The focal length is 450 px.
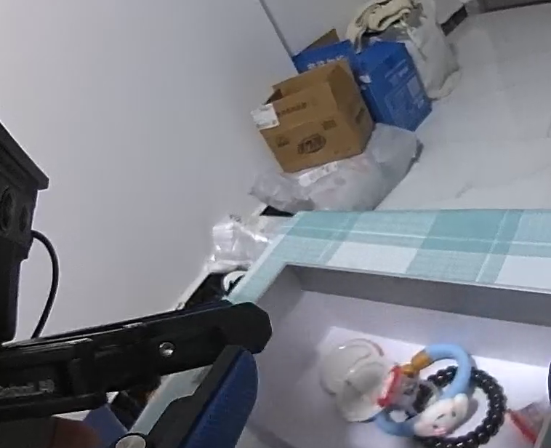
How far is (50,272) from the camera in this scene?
3.187 ft

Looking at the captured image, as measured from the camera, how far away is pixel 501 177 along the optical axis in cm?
98.9

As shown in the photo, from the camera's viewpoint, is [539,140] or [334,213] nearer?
[334,213]

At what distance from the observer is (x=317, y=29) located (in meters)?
1.48

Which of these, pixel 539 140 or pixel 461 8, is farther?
pixel 461 8

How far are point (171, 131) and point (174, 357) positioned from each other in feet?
3.58

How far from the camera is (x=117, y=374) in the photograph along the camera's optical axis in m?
0.12

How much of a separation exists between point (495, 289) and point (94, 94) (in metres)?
1.07

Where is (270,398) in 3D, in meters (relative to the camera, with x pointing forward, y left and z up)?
(0.269, 0.008, -0.108)

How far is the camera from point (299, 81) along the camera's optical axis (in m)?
1.24

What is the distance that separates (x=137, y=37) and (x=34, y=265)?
60.8 cm

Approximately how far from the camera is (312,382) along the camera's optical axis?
0.891 feet

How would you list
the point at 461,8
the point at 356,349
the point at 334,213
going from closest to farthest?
the point at 356,349 < the point at 334,213 < the point at 461,8

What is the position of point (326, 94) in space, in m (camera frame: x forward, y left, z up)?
(1.115, -0.121, 0.332)

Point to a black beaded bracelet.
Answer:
(478, 420)

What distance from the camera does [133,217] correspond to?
43.72 inches

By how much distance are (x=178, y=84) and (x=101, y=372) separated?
3.755ft

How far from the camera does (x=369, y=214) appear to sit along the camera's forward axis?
1.261 feet
